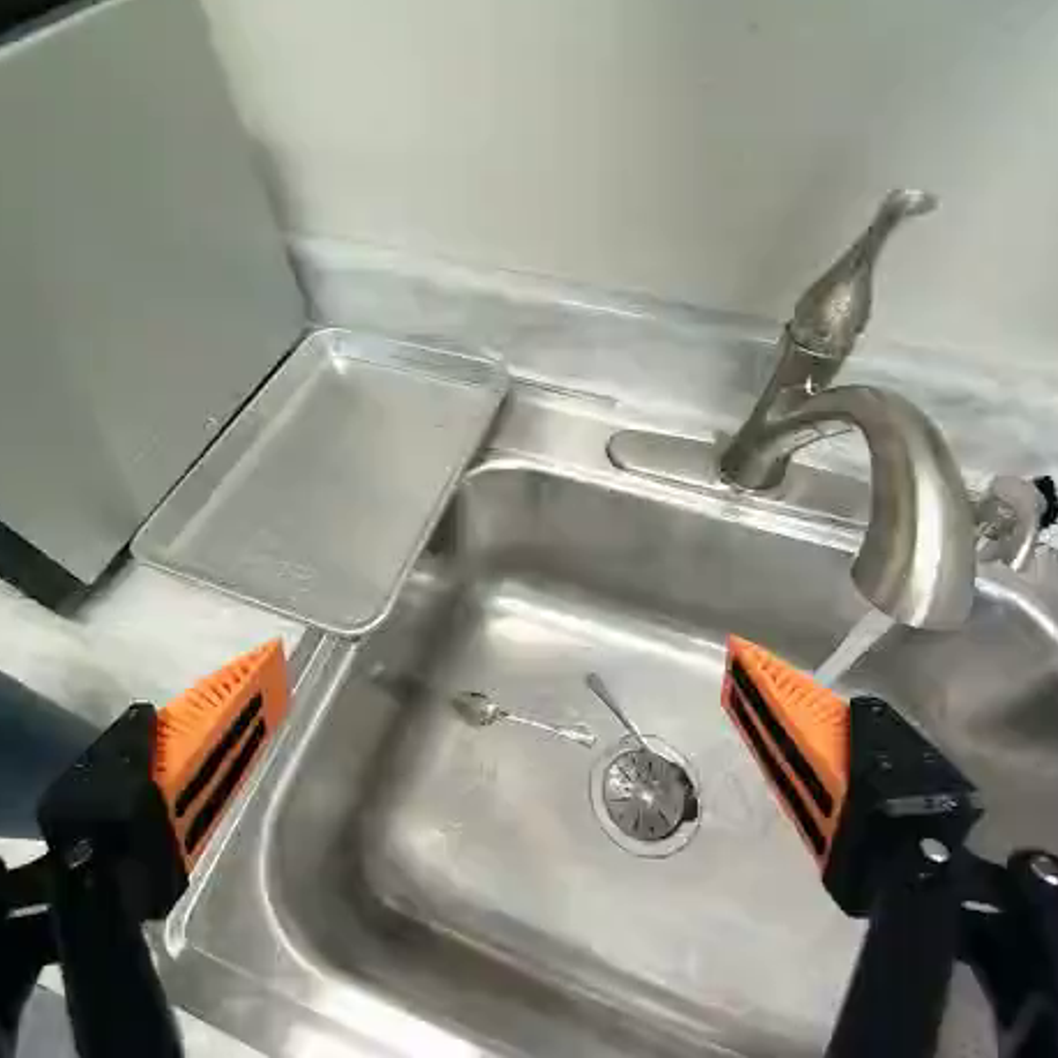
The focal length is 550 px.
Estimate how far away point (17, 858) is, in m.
0.362
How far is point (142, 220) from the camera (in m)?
0.391
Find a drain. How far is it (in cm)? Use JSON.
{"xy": [643, 781], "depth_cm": 57.7}
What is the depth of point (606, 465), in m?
0.534
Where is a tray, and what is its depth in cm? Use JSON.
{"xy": [308, 513], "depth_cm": 50.3}
